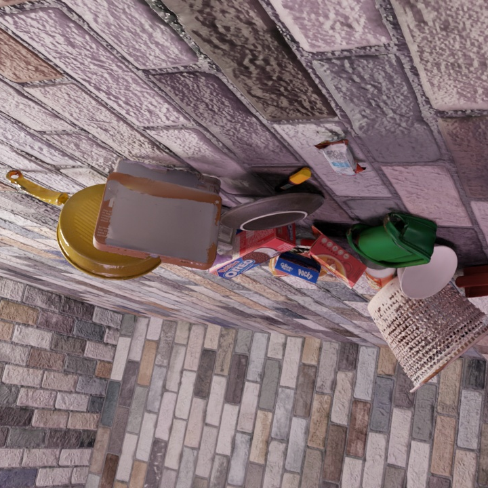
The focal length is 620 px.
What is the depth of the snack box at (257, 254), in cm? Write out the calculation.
Edges: (209, 270), (295, 228)
Actual span ≈ 18.8 cm
Apparent span = √((295 - 209)² + (270 - 228)²) = 96 px
Depth = focal length × actual span / apparent span = 620 × 18.8 / 96 = 121.4 cm
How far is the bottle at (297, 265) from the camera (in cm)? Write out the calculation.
Edges: (269, 261), (326, 272)
Actual span ≈ 13.0 cm
Apparent span = √((326 - 269)² + (272 - 261)²) = 58 px
Depth = focal length × actual span / apparent span = 620 × 13.0 / 58 = 139.0 cm
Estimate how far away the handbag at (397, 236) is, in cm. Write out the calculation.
Edges: (346, 236), (435, 242)
Actual span ≈ 15.2 cm
Apparent span = √((435 - 346)² + (242 - 236)²) = 89 px
Depth = focal length × actual span / apparent span = 620 × 15.2 / 89 = 105.9 cm
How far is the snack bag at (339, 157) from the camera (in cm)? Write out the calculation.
Edges: (329, 140), (351, 175)
Actual span ≈ 5.3 cm
Apparent span = √((351 - 329)² + (175 - 140)²) = 41 px
Depth = focal length × actual span / apparent span = 620 × 5.3 / 41 = 80.1 cm
